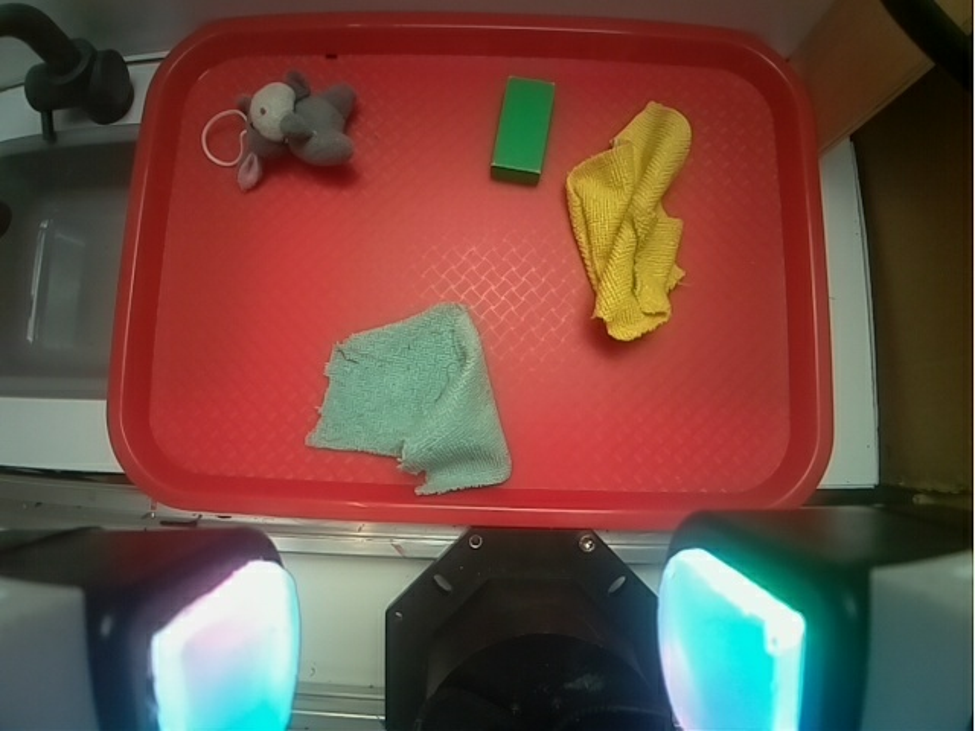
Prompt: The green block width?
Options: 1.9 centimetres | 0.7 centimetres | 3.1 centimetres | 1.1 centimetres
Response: 3.1 centimetres

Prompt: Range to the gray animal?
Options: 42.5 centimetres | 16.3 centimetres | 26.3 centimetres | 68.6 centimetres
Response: 26.3 centimetres

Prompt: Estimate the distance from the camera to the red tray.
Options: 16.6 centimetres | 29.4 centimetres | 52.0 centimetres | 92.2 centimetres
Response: 29.4 centimetres

